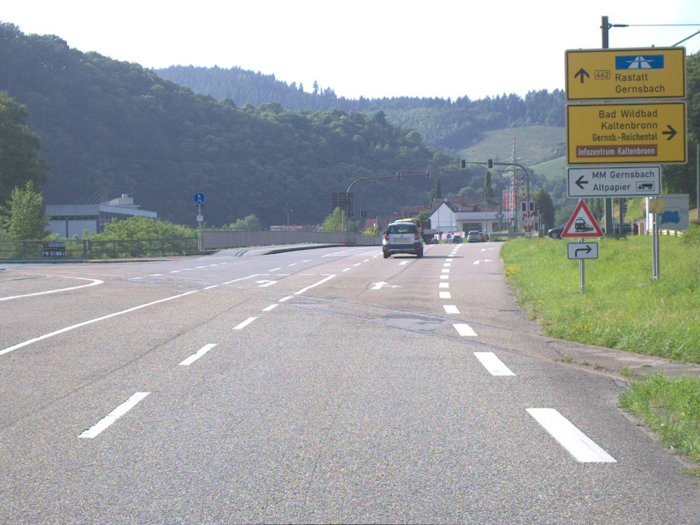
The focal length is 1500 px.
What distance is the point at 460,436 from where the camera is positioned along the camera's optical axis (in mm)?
10424

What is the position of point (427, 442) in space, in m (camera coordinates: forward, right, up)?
(10.20, 0.53, -1.21)

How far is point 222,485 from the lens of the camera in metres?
8.35

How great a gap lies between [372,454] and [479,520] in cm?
211

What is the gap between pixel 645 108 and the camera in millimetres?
28800

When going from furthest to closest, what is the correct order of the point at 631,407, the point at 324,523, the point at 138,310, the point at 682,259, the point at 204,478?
the point at 682,259
the point at 138,310
the point at 631,407
the point at 204,478
the point at 324,523

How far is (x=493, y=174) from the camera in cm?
2932

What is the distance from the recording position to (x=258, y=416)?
37.5 ft

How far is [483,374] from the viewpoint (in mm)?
14850

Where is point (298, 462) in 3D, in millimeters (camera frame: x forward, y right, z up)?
(9207, -315, -1218)

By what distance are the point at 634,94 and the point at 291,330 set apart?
37.7 ft

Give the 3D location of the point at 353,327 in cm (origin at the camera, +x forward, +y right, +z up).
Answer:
(2108, 5, -90)

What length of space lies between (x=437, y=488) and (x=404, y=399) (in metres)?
4.33

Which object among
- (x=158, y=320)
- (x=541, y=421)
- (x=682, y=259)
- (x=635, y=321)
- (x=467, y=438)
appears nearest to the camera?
(x=467, y=438)

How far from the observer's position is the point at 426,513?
778cm

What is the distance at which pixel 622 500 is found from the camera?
814 cm

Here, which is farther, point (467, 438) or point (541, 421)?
point (541, 421)

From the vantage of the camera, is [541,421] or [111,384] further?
[111,384]

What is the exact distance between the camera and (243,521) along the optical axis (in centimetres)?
744

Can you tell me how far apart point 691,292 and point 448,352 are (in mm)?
6939

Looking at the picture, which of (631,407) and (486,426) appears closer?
(486,426)

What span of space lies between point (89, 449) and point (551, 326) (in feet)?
43.4

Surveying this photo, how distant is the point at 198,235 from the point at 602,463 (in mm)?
67232
